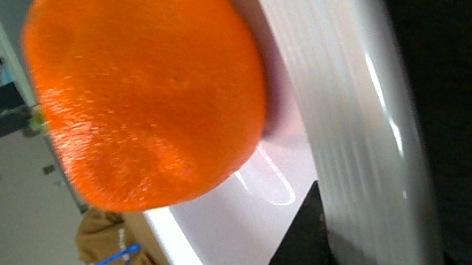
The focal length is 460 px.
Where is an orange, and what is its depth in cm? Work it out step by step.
Location: (144, 58)
Edges: (43, 111), (254, 40)
Size in the image = sqrt((254 - 43)**2 + (111 - 40)**2) = 223 px
True size ~ 5.7 cm
Depth = focal length * true size / size in the image = 460 * 5.7 / 223 = 11.8 cm
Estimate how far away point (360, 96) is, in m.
0.059
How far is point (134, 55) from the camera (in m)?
0.113
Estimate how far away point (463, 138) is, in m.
0.106
